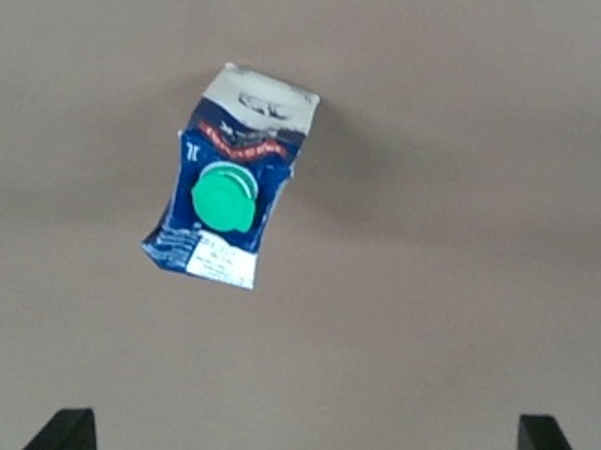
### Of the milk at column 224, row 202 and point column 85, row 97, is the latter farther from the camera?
yes

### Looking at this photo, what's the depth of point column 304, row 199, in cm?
58.1cm

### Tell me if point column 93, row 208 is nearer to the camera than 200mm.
no

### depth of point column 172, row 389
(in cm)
66.2cm

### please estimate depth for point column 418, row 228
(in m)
0.584m

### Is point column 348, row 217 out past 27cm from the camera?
yes

